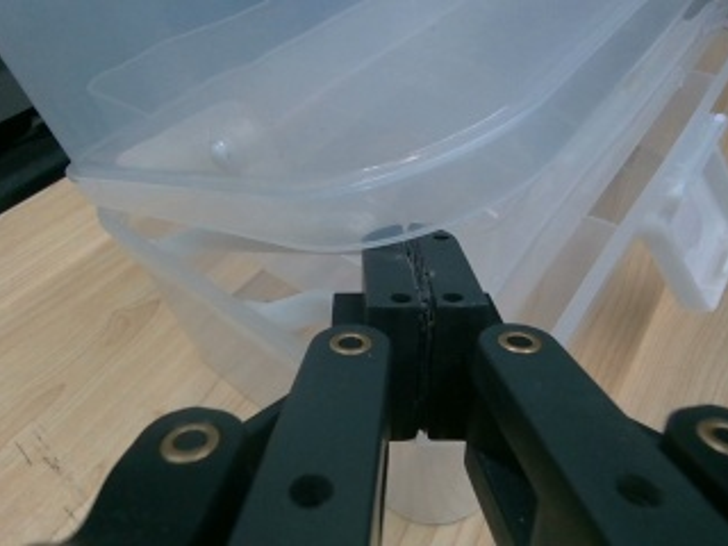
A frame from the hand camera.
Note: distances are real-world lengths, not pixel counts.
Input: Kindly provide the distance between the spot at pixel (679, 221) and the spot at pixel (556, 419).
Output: 166mm.
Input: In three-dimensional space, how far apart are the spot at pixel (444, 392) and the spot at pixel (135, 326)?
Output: 242mm.
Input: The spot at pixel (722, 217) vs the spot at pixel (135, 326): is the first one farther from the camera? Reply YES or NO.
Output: NO.
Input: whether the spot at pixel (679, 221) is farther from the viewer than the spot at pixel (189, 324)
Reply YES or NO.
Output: NO.
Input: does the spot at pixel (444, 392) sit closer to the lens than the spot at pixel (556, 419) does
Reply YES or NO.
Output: NO.
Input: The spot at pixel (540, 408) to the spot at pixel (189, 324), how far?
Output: 213mm.
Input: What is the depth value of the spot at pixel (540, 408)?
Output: 64mm.
